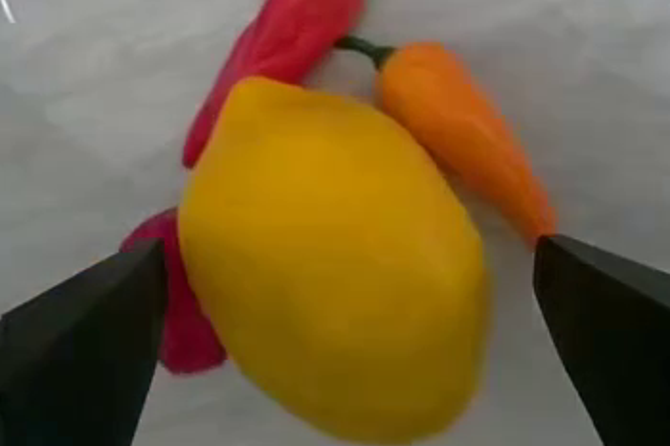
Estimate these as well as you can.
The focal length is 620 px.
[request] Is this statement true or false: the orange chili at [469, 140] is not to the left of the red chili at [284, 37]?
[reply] true
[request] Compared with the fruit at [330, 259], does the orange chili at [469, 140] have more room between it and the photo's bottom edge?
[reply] yes
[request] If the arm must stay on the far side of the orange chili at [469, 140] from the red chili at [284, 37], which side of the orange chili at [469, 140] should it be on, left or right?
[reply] right
